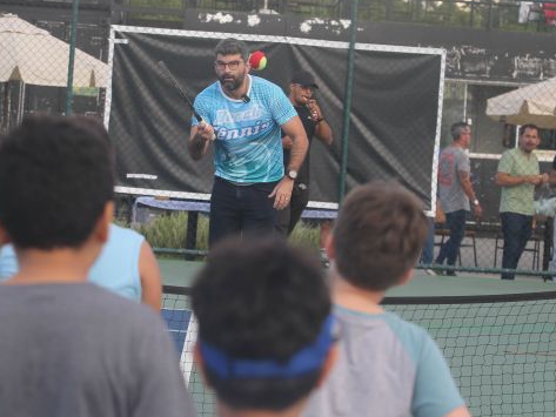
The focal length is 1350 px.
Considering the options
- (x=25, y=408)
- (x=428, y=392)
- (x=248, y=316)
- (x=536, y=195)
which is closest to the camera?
(x=248, y=316)

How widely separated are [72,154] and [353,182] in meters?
10.8

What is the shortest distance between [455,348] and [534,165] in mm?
5176

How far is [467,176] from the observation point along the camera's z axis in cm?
1392

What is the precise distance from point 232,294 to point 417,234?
100 centimetres

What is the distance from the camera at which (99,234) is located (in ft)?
7.81

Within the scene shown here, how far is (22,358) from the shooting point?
7.28 feet

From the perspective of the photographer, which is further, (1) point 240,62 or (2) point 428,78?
(2) point 428,78

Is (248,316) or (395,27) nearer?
(248,316)

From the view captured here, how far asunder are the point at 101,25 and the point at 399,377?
19903mm

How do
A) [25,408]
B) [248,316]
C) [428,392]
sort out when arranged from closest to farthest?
[248,316] < [25,408] < [428,392]

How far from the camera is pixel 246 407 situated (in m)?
1.73

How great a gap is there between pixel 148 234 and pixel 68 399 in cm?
1223

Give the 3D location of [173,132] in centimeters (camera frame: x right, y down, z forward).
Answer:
(-99, -72, 1271)

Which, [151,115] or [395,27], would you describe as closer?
[151,115]

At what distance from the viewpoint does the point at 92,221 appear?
2.34 metres

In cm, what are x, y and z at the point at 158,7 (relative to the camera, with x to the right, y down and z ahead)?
(-196, -328, 2194)

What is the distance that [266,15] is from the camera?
68.8ft

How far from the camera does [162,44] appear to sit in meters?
12.8

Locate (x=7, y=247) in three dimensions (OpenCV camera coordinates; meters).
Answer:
(-0.63, 0.09, 3.11)

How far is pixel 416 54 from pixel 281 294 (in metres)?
11.5

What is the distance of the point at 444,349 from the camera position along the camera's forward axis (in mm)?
8824

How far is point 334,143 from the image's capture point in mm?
12944
